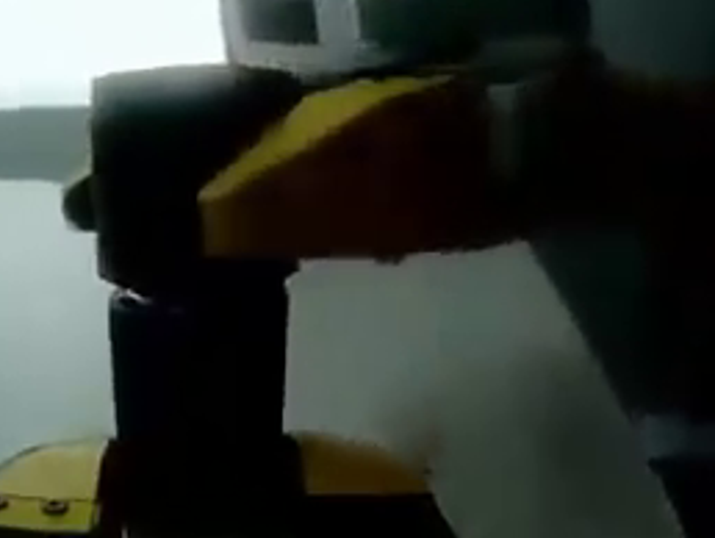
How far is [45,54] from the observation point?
129.6cm

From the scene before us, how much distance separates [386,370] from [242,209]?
0.706ft

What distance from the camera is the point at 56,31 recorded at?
1.277 metres

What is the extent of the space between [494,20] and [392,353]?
0.604ft

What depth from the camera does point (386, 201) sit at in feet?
0.313

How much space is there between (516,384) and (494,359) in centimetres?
3.1

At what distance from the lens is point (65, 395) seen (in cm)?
22.7

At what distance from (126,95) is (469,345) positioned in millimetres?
262

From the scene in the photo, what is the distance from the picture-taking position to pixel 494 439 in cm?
22.3

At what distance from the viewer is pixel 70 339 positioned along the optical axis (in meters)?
0.286

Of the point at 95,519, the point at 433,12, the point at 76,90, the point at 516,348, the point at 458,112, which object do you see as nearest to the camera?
the point at 95,519

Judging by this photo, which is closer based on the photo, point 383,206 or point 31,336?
point 383,206

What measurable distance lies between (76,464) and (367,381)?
0.611 ft

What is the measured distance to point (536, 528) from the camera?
0.169 meters

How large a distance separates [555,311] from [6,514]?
1.154ft

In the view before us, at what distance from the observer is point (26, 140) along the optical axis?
1357 mm

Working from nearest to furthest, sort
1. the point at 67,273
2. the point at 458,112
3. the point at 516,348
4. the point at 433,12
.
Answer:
the point at 458,112, the point at 433,12, the point at 516,348, the point at 67,273

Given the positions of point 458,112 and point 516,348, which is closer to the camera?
point 458,112

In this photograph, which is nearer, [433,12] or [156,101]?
[156,101]

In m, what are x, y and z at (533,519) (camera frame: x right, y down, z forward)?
(0.062, 0.080, 0.173)

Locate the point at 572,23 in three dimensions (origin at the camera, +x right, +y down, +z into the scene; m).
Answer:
(0.074, -0.073, 0.169)

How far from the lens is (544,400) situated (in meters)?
0.256

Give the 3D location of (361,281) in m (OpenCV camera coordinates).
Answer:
(0.003, 0.009, 0.437)
